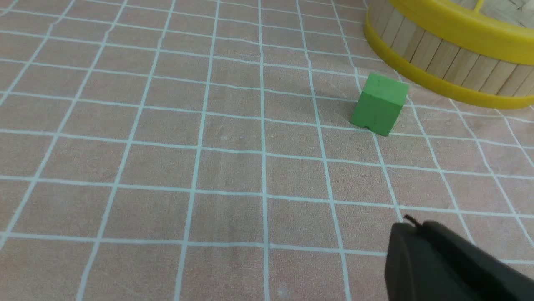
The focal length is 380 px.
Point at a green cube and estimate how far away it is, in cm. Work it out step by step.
Pixel: (378, 104)
Edges: (369, 130), (390, 78)
Size in the image = sqrt((390 - 369)**2 + (130 - 78)**2) = 56 px
Actual size ~ 4.7 cm
Distance = focal length * actual size / size in the image = 380 * 4.7 / 56 = 31.9 cm
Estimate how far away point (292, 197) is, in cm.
26.4
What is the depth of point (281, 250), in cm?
23.4
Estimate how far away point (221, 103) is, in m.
0.320
